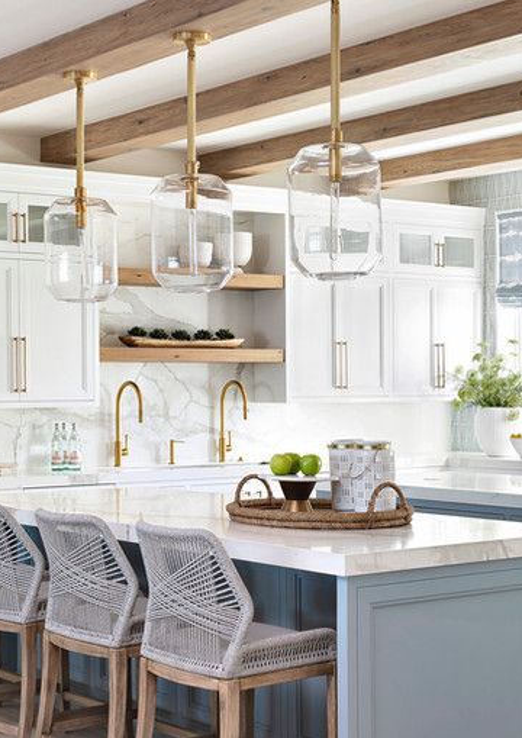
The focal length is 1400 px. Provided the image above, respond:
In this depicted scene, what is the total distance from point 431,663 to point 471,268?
514cm

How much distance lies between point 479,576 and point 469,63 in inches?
84.9

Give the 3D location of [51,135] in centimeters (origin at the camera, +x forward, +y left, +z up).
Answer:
(760, 113, 126)

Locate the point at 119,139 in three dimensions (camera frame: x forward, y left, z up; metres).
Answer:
(6.93, 0.70, 1.13)

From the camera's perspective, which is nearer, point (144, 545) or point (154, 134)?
point (144, 545)

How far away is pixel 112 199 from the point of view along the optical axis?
7550mm

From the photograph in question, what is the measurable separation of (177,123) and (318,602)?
277cm

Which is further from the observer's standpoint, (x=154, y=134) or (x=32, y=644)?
(x=154, y=134)

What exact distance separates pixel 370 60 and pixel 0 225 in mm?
2467

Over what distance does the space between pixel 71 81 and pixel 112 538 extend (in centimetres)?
192

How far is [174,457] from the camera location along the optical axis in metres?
8.07

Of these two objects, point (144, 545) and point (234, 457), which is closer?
point (144, 545)

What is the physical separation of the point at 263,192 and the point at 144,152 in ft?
2.35

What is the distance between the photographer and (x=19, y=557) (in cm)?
504

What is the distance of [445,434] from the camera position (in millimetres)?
9269

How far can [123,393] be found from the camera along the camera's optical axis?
7945 millimetres

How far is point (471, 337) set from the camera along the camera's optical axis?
29.4 ft

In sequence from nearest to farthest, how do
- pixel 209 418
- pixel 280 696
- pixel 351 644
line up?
1. pixel 351 644
2. pixel 280 696
3. pixel 209 418

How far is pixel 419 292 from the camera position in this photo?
342 inches

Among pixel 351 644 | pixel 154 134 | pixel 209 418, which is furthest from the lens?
pixel 209 418

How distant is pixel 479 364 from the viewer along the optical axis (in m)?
8.84

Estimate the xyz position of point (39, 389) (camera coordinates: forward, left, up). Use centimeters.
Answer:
(728, 114, -11)

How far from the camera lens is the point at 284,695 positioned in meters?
4.69
